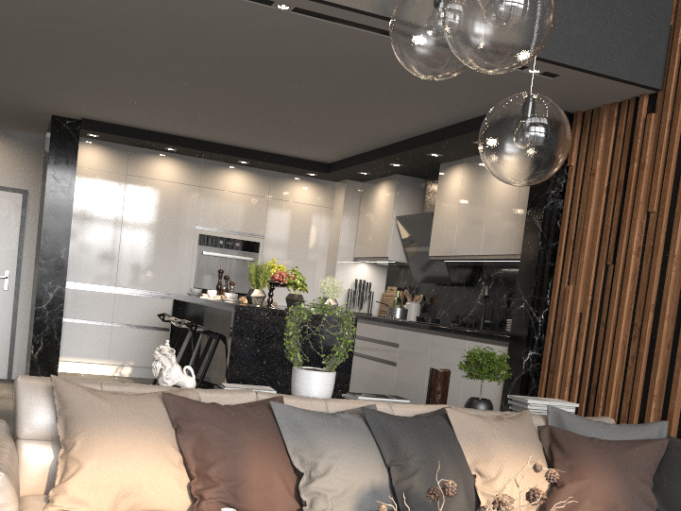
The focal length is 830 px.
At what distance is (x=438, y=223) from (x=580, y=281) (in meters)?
2.19

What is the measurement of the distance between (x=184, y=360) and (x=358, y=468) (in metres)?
4.62

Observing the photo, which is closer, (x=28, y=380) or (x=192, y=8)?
(x=28, y=380)

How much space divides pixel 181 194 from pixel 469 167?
124 inches

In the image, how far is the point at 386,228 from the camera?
8249mm

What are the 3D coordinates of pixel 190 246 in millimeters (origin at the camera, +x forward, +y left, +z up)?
(8596, 1547, 80)

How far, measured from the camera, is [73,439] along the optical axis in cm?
295

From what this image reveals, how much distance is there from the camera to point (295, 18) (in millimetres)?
4398

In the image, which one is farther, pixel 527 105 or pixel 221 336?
pixel 221 336

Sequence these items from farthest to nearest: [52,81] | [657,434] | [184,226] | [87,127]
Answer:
1. [184,226]
2. [87,127]
3. [52,81]
4. [657,434]

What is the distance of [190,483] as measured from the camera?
3.05m

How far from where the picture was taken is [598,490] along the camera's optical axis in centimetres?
352

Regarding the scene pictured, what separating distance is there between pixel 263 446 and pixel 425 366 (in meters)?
3.72

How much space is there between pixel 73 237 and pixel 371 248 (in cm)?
296

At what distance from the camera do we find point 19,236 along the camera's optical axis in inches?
353

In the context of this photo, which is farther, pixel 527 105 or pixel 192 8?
pixel 192 8

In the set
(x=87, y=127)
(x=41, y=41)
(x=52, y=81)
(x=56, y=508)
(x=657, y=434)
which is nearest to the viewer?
(x=56, y=508)

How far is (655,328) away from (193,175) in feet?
17.5

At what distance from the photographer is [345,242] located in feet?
29.2

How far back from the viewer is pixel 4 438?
2946 millimetres

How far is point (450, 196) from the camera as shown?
7.14m

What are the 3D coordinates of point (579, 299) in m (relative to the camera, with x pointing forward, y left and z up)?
(5.20, -1.50, -0.28)

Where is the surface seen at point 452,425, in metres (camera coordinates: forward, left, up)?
(3.62, -0.50, -0.75)
